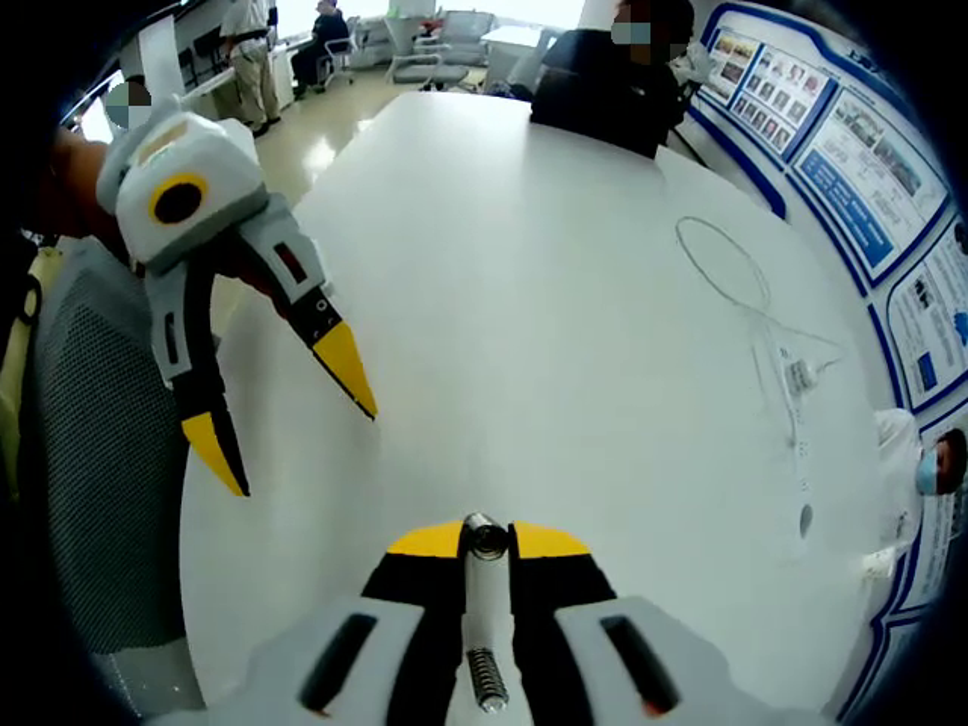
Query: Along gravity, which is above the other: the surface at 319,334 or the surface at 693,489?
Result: The surface at 319,334.
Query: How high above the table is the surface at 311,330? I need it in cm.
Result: 7.3 cm.
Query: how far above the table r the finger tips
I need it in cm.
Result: 5.6 cm.
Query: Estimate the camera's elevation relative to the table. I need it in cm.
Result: 19.4 cm.
